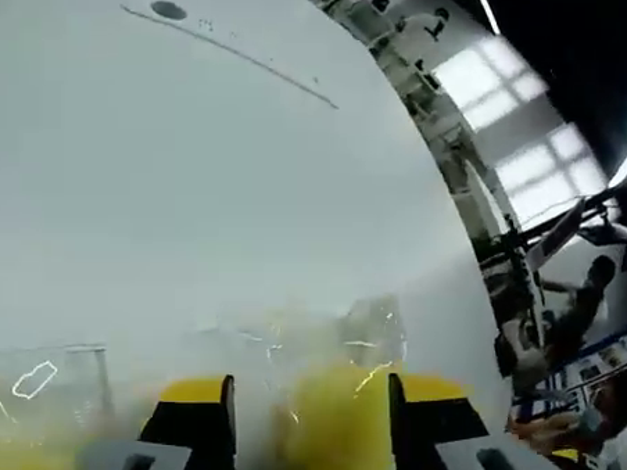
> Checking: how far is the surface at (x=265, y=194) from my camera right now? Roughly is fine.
It's about 20 cm away.
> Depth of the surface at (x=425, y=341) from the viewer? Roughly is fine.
Estimated at 27 cm.
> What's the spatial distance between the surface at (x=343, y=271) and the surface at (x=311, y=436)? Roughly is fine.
Roughly 12 cm.
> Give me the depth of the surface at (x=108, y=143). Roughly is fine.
12 cm from the camera.
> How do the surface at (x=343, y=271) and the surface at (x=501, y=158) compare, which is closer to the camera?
The surface at (x=343, y=271) is nearer the lens.
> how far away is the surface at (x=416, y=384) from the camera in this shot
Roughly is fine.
Its depth is about 8 cm.
